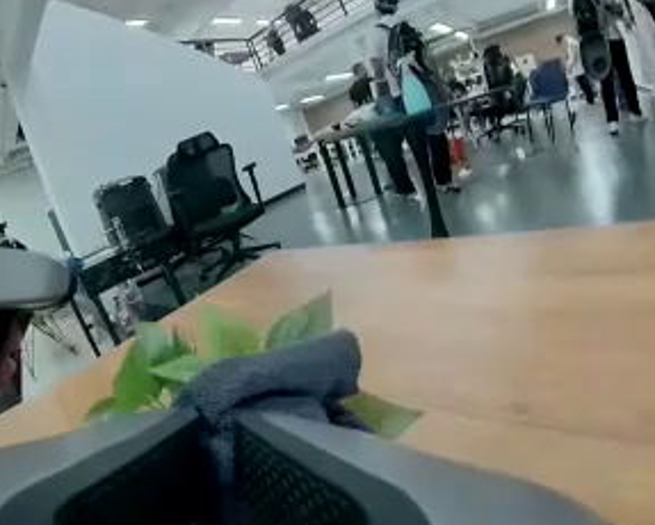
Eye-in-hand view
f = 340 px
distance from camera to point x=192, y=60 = 404.7 cm
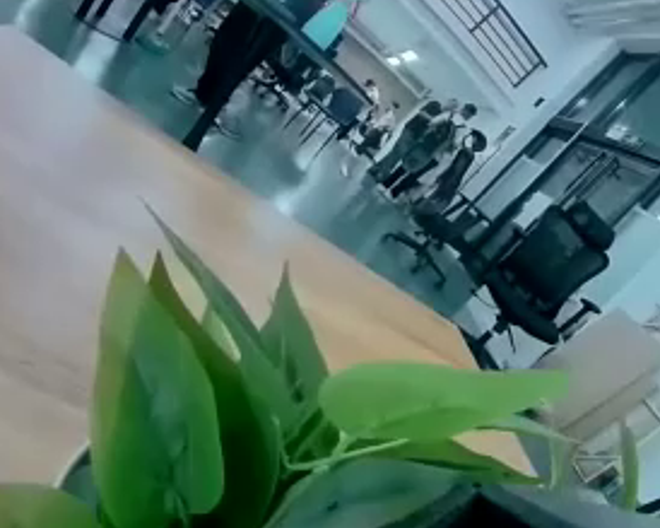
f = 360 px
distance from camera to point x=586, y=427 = 170.2 cm
